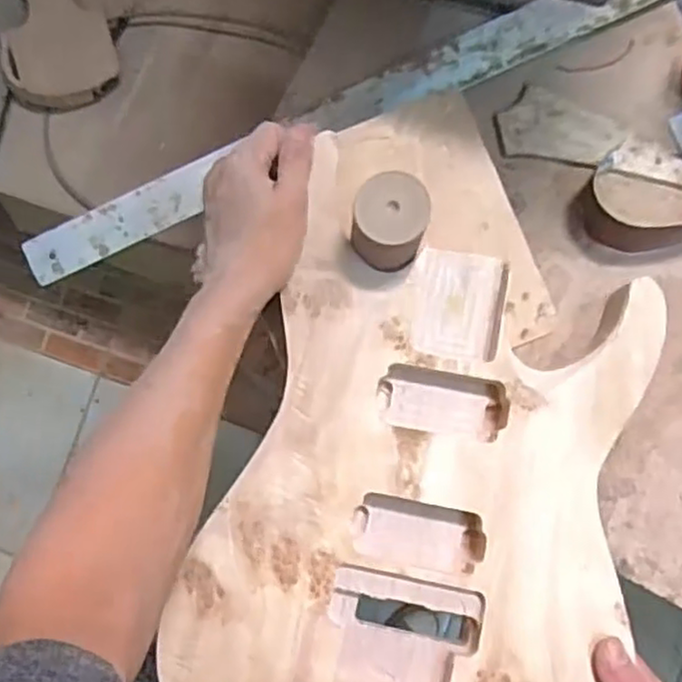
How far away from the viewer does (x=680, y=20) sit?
706 millimetres

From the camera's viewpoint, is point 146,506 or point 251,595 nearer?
point 146,506

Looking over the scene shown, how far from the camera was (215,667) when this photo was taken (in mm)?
431

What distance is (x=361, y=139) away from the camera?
0.543 m

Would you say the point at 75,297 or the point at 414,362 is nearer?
the point at 414,362

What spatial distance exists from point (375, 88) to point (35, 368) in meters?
1.009

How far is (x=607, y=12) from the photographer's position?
691 mm

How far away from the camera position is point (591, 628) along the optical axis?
44.5 centimetres

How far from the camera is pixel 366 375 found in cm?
46.8

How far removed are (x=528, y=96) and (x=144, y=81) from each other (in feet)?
2.155

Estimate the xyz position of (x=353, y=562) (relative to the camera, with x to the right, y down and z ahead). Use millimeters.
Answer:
(8, 145, 448)

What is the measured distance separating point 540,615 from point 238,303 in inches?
10.76

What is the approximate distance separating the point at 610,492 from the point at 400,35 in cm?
46.6

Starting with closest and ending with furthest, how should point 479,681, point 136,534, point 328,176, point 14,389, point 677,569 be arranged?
point 136,534
point 479,681
point 328,176
point 677,569
point 14,389

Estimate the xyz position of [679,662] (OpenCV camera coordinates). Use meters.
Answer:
(0.583, 0.561, 1.244)

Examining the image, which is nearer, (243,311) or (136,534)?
(136,534)

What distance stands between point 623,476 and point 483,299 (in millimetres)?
241

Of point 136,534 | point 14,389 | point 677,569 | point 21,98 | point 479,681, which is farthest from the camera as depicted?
point 14,389

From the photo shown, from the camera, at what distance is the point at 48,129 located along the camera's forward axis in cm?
107.0

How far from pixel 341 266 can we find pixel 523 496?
19.3cm

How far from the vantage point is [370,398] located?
0.467 m

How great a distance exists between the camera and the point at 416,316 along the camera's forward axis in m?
0.489

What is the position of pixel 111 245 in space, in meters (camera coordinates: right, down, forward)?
(-0.223, -0.092, 0.665)
